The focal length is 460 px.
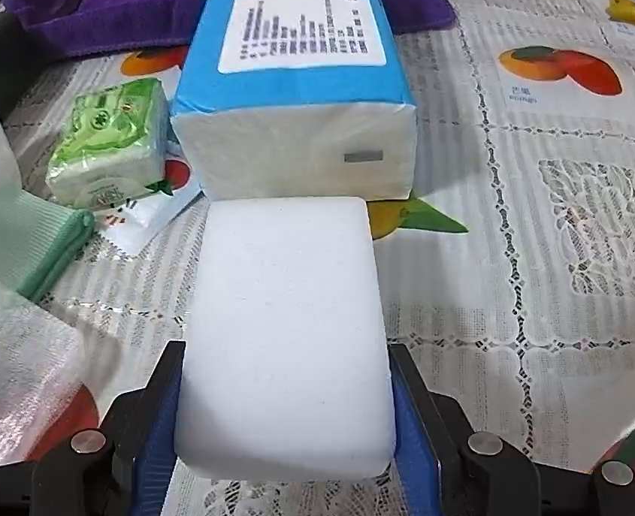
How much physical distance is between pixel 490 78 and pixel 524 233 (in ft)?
0.37

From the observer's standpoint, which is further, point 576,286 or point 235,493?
point 576,286

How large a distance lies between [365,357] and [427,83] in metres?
0.19

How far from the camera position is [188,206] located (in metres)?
0.20

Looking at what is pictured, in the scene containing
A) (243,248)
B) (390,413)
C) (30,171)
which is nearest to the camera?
(390,413)

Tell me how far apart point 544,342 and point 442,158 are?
98 mm

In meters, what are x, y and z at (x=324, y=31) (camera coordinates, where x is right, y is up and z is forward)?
(0.004, 0.092, 0.173)

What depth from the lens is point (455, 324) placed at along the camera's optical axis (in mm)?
161

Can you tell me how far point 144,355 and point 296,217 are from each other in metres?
0.08

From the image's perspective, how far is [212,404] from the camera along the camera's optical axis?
3.95 inches

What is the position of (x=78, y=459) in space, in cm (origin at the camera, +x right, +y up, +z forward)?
(-4.2, -3.6, 6.9)

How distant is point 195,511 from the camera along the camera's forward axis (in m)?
0.13

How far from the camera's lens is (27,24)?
31.5cm

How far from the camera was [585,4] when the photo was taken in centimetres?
30.9

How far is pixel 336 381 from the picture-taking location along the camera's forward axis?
0.10m

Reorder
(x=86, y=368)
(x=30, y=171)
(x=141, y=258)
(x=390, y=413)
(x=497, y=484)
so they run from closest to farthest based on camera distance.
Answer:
(x=497, y=484)
(x=390, y=413)
(x=86, y=368)
(x=141, y=258)
(x=30, y=171)

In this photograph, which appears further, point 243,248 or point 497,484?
point 243,248

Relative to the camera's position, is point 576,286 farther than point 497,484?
Yes

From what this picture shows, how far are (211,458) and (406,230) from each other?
0.404 ft

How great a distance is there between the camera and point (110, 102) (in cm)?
20.2

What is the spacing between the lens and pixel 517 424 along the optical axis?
138 mm

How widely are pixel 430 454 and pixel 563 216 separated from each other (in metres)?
0.15

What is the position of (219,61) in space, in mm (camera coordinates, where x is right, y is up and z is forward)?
(-38, 77, 167)
